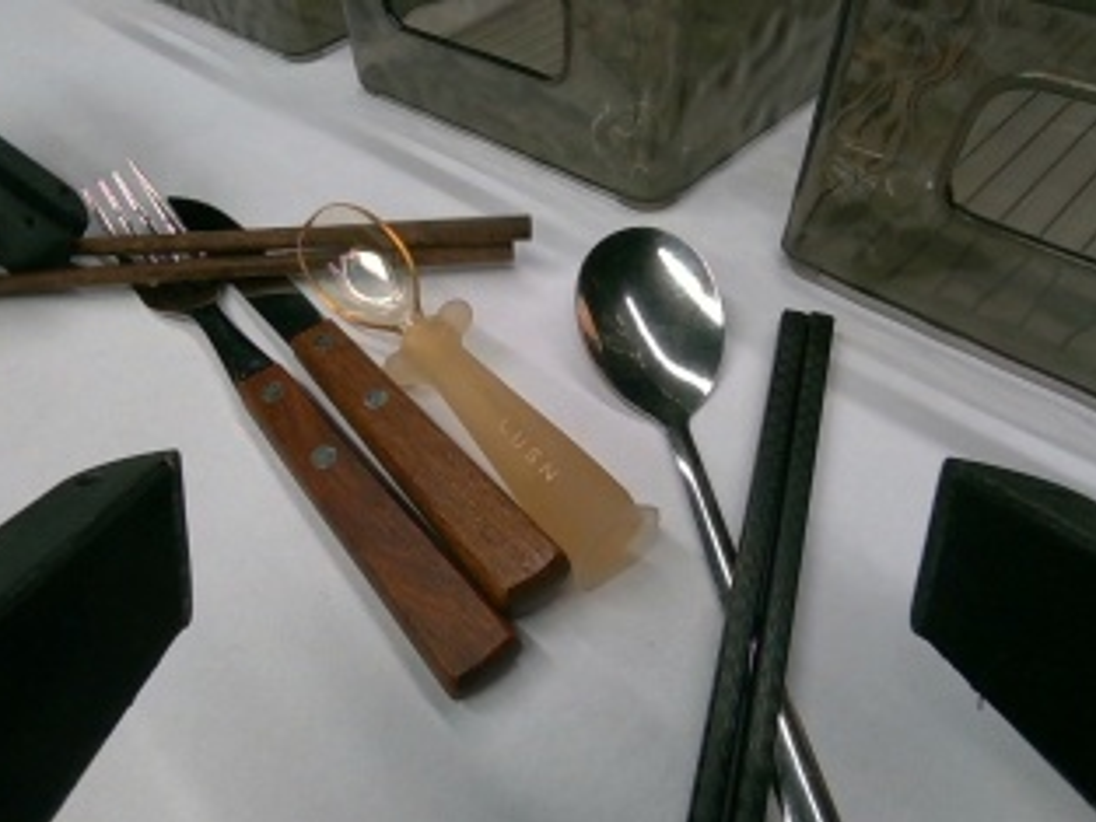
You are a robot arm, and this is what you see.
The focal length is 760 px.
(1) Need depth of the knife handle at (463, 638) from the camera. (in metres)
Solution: about 0.137 m
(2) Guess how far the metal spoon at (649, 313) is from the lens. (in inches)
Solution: about 7.3 in
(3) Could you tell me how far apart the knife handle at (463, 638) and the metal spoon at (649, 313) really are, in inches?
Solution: about 3.7 in
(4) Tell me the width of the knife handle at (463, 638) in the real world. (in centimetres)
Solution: about 1.4 cm
